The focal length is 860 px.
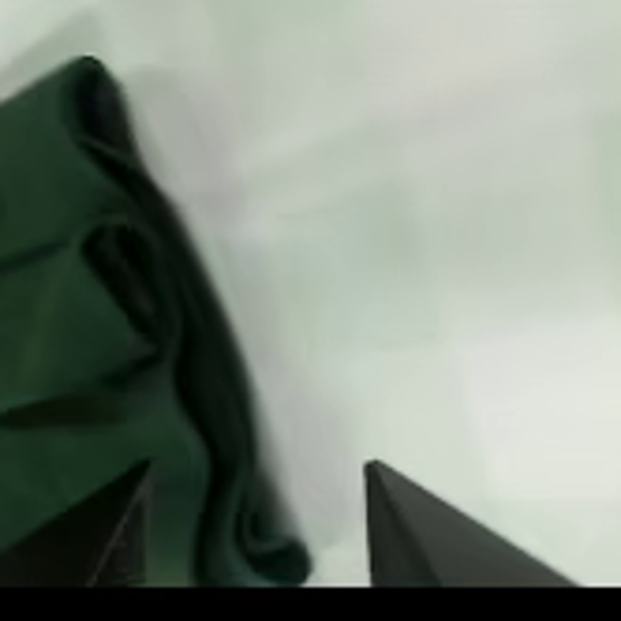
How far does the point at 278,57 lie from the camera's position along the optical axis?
20.7 cm

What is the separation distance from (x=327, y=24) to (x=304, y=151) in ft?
0.100

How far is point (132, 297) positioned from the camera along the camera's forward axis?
0.241m

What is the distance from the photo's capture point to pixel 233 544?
248 mm

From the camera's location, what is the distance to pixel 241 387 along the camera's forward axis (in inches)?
9.68

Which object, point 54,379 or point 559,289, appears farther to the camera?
point 54,379

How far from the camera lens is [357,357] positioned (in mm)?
224

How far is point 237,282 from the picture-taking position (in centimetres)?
23.7

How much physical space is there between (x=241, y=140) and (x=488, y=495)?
10.9cm

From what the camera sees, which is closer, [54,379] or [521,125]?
[521,125]

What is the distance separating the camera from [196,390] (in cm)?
24.3

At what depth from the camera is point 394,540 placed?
0.171 metres

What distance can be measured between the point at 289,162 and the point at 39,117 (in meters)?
0.076

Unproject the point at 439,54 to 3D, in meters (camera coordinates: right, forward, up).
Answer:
(0.027, 0.186, 0.055)

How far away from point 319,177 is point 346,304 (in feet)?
0.108

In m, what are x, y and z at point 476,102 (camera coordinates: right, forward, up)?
(0.035, 0.185, 0.044)

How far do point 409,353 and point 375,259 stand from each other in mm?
25

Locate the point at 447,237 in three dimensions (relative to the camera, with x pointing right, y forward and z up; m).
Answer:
(0.031, 0.199, 0.017)

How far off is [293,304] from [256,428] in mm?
44

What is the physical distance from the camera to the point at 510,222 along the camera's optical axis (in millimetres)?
190
